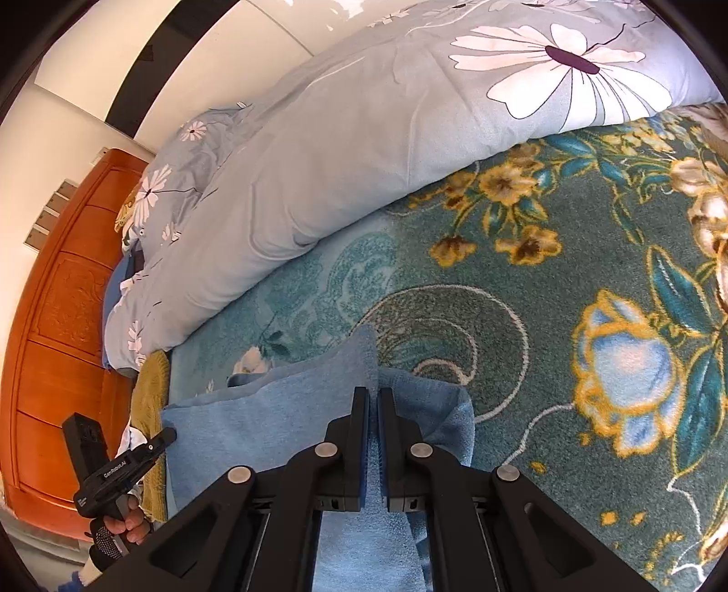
Between the blue cloth at pixel (273, 419) and the point at (296, 191), the lens is nearest to the blue cloth at pixel (273, 419).
Measured from the camera, the pale blue floral duvet at pixel (346, 150) is 21 centimetres away.
The point at (551, 190) is at a depth of 15 centimetres.
The 3D distance between the blue cloth at pixel (273, 419) and the pale blue floral duvet at pixel (346, 150) comes to 23 centimetres.
